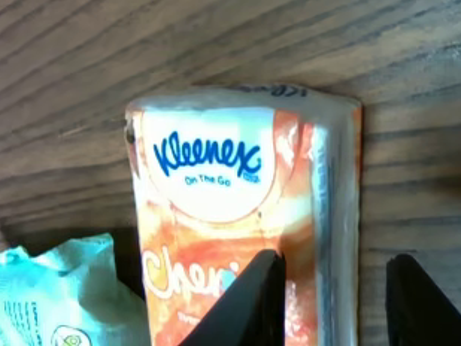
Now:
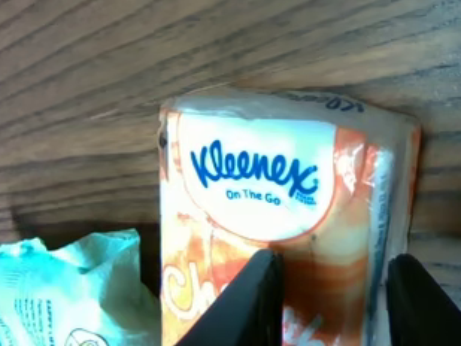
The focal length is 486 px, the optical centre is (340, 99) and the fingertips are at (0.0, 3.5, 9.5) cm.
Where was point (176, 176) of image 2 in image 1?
[143, 169]
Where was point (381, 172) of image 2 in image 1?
[317, 147]
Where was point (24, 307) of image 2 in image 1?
[13, 310]
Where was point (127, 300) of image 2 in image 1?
[105, 297]
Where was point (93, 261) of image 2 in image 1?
[70, 265]
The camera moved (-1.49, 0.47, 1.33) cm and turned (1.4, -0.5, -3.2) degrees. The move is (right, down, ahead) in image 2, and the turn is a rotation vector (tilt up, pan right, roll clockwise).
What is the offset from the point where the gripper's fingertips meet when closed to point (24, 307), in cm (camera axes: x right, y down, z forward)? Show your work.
Match in image 1: (13, 310)
Lens distortion: small
Corrected for the turn = (13, 310) rotated by (-1.4, 0.5, 3.2) degrees = (4, 304)
Parallax in x = 4 - 24 = -20 px
Pixels from centre = 4 - 340 = -336 px
Depth = (focal length * move right - pixels from centre * move ahead) / parallax = (486 * (-1.49) - (-336) * 1.33) / (-20) = (-724.14 - (-446.88)) / (-20) = -277.26 / (-20) = 13.9 cm
Right of the camera: about -9.2 cm
Down from the camera: about 6.0 cm
Offset = (right, down, depth) - fingertips = (-9.2, 6.0, 13.9) - (0.0, 3.5, 9.5) = (-9.2, 2.5, 4.4) cm
Would the fingertips close on that exact spot? no
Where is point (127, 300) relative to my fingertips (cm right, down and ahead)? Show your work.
Match in image 1: (105, 297)
Lens distortion: small
Corrected for the turn = (105, 297) rotated by (-1.4, 0.5, 3.2) degrees = (97, 297)
Parallax in x = 97 - 127 = -30 px
Pixels from centre = 97 - 340 = -243 px
Depth = (focal length * move right - pixels from centre * move ahead) / parallax = (486 * (-1.49) - (-243) * 1.33) / (-30) = (-724.14 - (-323.19)) / (-30) = -400.95 / (-30) = 13.4 cm
Right of the camera = (x - centre x) * depth / focal length = (127 - 340) * 13.4 / 486 = -5.9 cm
Down from the camera = (y - centre y) * depth / focal length = (300 - 99) * 13.4 / 486 = 5.5 cm
Offset = (right, down, depth) - fingertips = (-5.9, 5.5, 13.4) - (0.0, 3.5, 9.5) = (-5.9, 2.0, 3.9) cm
Would the fingertips close on that exact spot? no
